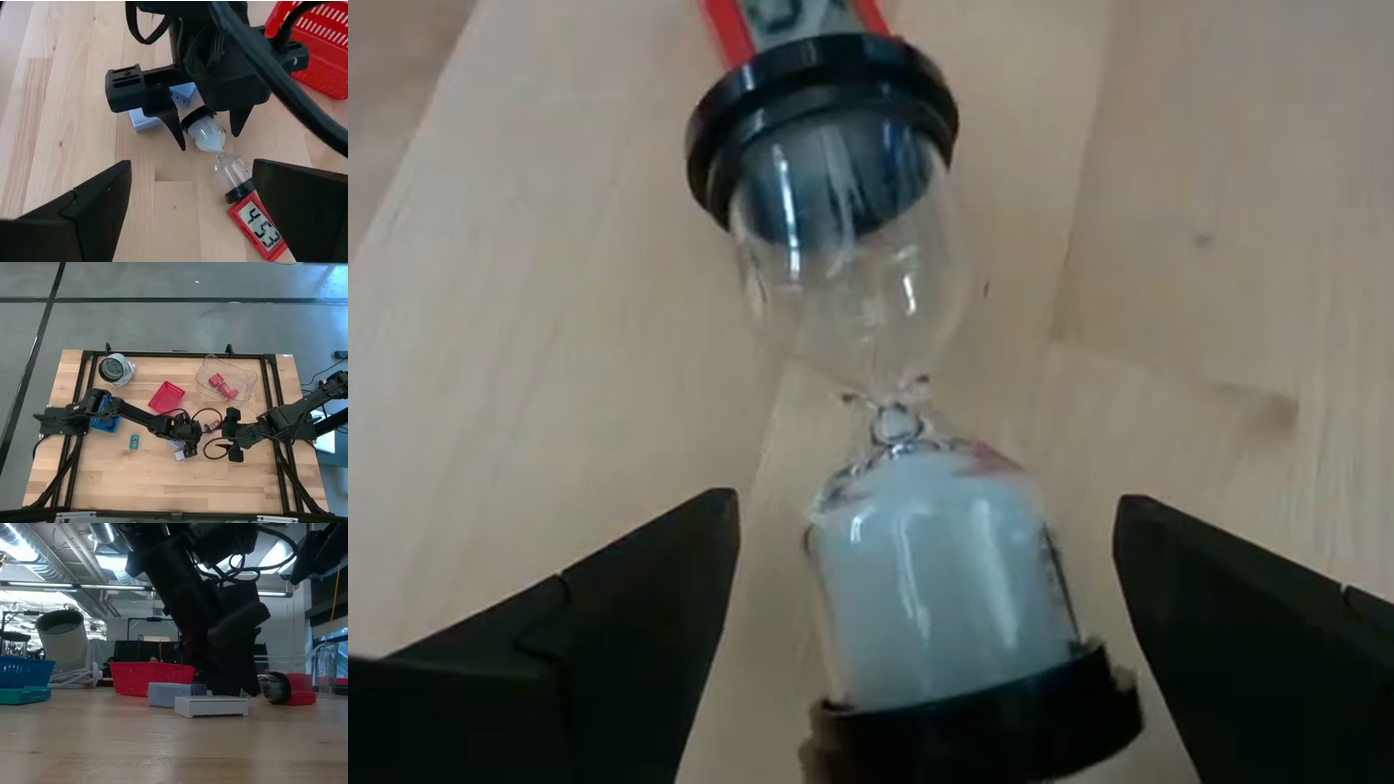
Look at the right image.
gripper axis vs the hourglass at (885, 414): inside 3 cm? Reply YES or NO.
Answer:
YES
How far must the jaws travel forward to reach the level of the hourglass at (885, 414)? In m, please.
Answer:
0.006 m ahead.
